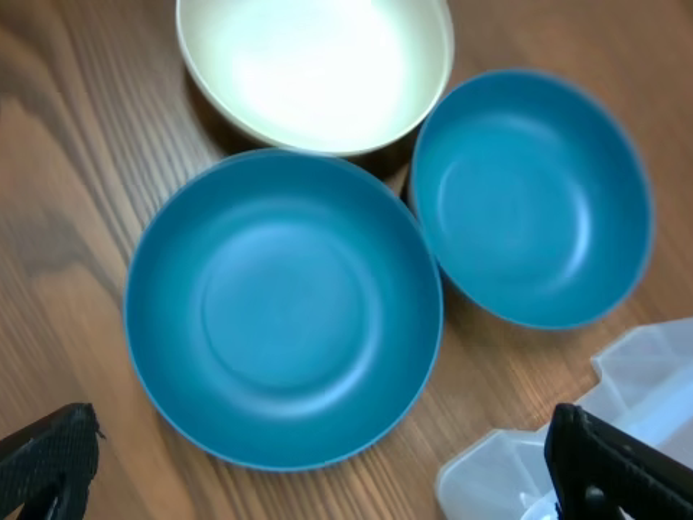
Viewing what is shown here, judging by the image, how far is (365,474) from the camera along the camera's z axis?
13.01 inches

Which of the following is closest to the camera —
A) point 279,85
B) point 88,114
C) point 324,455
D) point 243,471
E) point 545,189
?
point 324,455

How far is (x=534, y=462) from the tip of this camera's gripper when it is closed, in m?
0.219

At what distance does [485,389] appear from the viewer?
365 millimetres

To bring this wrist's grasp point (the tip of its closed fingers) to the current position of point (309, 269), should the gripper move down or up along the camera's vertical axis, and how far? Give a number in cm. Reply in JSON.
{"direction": "up", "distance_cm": 2.7}

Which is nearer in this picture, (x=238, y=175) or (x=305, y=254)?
(x=238, y=175)

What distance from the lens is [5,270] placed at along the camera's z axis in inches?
11.76

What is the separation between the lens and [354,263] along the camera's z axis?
13.98 inches

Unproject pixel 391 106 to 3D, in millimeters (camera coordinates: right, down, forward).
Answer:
(37, -128, 391)

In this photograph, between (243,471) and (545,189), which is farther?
(545,189)

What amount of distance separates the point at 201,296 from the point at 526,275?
10.15 inches

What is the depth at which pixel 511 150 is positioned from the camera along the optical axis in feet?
1.339

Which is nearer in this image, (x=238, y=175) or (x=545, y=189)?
(x=238, y=175)

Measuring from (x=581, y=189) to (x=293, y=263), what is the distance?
0.258m

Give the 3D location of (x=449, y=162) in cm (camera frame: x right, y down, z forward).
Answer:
(8.5, -8.1, 39.4)

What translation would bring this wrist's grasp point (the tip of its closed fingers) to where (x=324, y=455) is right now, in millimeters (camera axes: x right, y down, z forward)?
(-9, 86, 191)

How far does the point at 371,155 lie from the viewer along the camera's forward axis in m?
0.382

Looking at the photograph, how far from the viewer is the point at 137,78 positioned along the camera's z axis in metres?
0.346

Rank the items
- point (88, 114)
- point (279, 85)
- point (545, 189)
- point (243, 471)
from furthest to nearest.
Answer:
point (545, 189)
point (279, 85)
point (88, 114)
point (243, 471)

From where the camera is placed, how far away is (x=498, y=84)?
1.226ft

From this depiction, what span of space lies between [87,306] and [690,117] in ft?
1.864

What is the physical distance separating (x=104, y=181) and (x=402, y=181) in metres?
0.225

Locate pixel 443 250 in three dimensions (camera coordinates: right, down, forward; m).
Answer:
(0.077, -0.007, 0.377)

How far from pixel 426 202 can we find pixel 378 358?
0.130 meters

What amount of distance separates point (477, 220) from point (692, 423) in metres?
0.250

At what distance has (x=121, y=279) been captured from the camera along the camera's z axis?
316 millimetres

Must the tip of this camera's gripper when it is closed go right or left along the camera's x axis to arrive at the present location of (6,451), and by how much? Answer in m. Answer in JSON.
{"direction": "left", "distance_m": 0.047}
